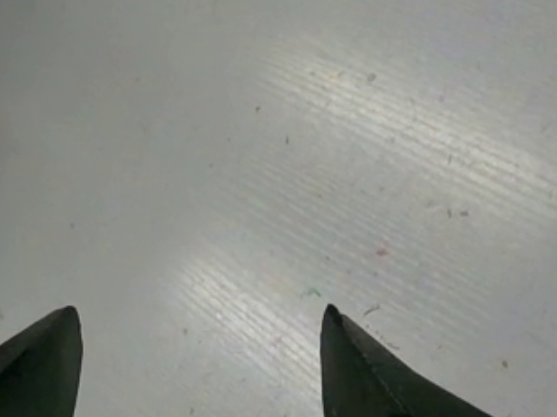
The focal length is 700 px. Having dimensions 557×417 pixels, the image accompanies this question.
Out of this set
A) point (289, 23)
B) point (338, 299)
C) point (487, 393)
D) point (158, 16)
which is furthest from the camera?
point (158, 16)

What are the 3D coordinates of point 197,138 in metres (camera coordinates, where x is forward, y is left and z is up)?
(0.392, 0.046, 0.039)

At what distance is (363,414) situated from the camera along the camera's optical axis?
0.328 ft

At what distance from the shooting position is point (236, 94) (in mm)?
384

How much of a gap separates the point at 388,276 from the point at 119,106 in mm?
199

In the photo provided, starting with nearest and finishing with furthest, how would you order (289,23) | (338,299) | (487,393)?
(487,393) → (338,299) → (289,23)

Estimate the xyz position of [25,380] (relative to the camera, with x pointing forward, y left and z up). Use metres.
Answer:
(0.104, 0.039, -0.027)

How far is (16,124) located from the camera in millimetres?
465

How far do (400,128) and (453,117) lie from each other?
2.5 centimetres

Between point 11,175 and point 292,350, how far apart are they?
23.8 centimetres

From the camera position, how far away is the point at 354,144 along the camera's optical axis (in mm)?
347

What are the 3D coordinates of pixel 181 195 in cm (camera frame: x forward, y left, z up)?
(39.1, 5.5, 0.7)

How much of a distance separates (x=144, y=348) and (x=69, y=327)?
0.864 feet

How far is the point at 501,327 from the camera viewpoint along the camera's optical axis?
11.91 inches

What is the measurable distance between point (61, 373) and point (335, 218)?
0.23 m

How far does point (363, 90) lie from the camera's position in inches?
13.77

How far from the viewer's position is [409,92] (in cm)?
33.8

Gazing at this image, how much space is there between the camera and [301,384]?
0.34 metres

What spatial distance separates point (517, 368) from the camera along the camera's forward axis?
0.30 metres

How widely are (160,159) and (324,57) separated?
111 mm

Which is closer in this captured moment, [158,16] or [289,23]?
[289,23]

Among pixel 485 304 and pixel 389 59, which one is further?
pixel 389 59

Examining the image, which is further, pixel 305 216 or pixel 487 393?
pixel 305 216
